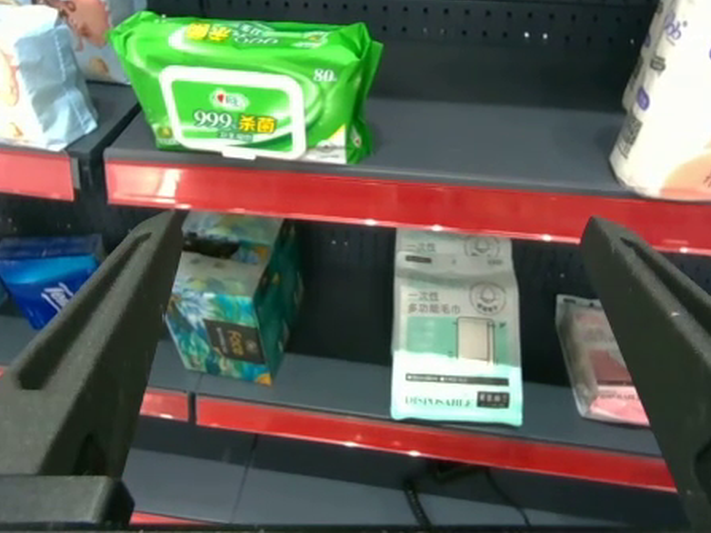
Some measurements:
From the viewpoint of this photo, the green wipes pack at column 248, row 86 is 392 millimetres away.
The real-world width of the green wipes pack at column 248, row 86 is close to 104 millimetres.
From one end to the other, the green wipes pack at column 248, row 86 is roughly 181 millimetres.
